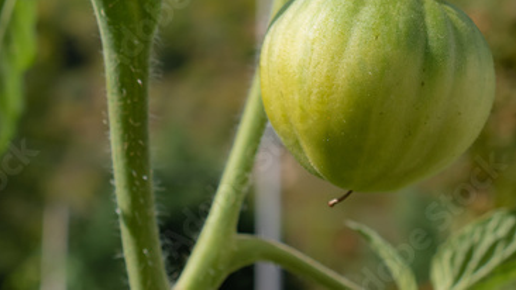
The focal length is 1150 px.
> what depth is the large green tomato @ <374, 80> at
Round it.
0.31 metres
